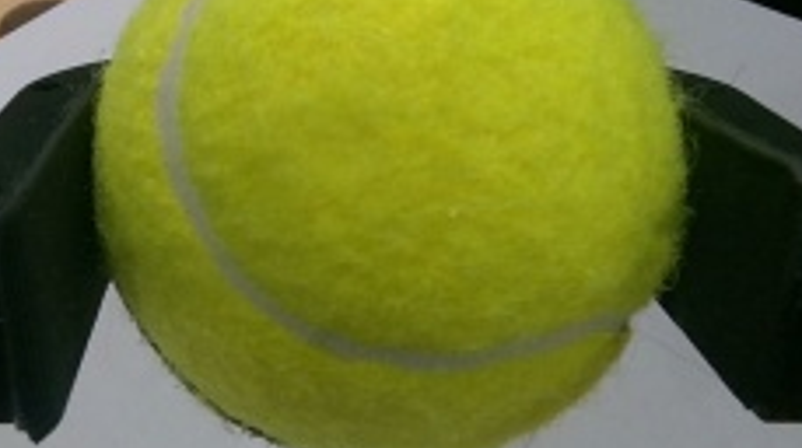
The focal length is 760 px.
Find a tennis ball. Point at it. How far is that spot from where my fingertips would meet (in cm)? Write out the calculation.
Where the fingertips would meet: at (354, 148), depth ≈ 10.8 cm
Tennis ball: at (390, 141), depth ≈ 7.6 cm
Forward = object depth - fingertip depth = 7.6 - 10.8 = -3.2 cm
Right of the fingertips ≈ 0.2 cm
Down from the fingertips ≈ 0.1 cm
Straight-line distance = √(forward² + right² + down²) = √((-3.2)² + 0.2² + 0.1²) = 3.2 cm
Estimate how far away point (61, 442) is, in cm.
24.1
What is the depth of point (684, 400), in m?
0.265
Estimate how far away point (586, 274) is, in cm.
8.1
